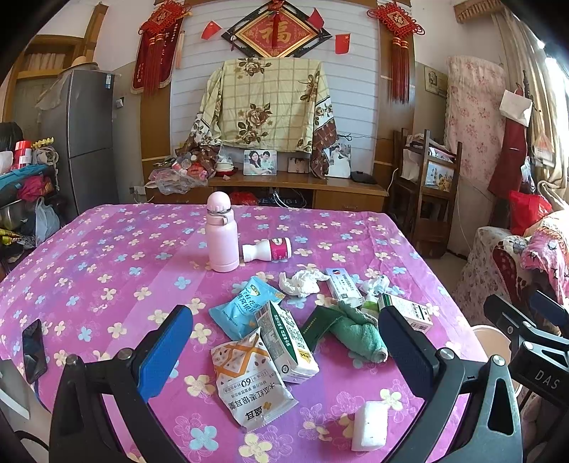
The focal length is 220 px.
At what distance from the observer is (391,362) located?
0.876 ft

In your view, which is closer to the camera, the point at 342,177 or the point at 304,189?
the point at 304,189

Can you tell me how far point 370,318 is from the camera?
0.939 feet

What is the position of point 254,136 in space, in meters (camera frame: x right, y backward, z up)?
(-0.224, -1.491, 0.809)

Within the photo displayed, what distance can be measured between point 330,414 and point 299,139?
5.240 feet

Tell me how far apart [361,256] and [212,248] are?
1.195 feet

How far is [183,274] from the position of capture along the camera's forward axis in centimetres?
44.4

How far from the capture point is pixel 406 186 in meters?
1.388

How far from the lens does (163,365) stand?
0.231ft

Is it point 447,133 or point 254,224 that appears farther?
point 447,133

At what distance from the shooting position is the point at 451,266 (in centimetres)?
128.8

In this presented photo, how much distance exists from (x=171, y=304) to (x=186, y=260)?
0.509 ft

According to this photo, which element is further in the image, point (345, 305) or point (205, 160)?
point (205, 160)

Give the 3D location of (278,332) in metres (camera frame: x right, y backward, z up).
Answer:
(-0.006, -0.264, -0.111)

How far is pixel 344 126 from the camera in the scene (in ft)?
4.960

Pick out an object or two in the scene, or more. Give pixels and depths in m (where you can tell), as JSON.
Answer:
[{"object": "pink flask", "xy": [222, 233], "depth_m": 0.418}, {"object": "white snack bag", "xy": [251, 383], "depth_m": 0.221}, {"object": "phone", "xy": [34, 351]}, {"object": "blue packet", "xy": [245, 306], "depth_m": 0.343}, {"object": "pink flowered tablecloth", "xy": [107, 256], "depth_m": 0.471}, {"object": "small white bottle", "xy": [269, 249], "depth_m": 0.483}]

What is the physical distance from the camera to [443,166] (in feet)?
3.865

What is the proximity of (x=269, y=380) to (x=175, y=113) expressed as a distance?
1971mm
